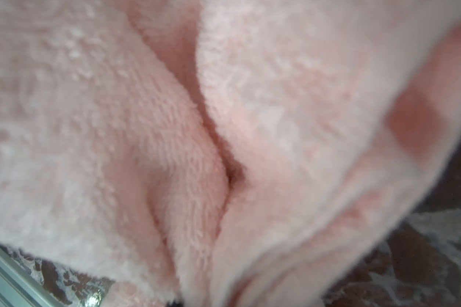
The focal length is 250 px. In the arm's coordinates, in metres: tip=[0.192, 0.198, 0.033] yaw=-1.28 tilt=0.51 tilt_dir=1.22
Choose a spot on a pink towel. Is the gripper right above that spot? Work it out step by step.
Pink towel: at (64, 98)
Where the gripper would land: (248, 233)
Gap right in the picture: about -0.016 m
Gap up in the picture: about 0.063 m
Picture right, in the arm's axes = (cos(yaw), sin(yaw)) = (cos(-1.28), sin(-1.28)) = (0.287, -0.958)
Picture up, in the arm's axes = (-sin(yaw), cos(yaw)) = (0.958, 0.287)
Move = gap right * picture right + gap up * picture up = -0.016 * (0.287, -0.958) + 0.063 * (0.958, 0.287) = (0.056, 0.033) m
New position = tip + move = (0.192, 0.198) + (0.056, 0.033) = (0.248, 0.231) m
Length of the move = sqrt(0.056^2 + 0.033^2) = 0.065 m
Lined up (within 0.02 m)? 0.065 >= 0.02, so no
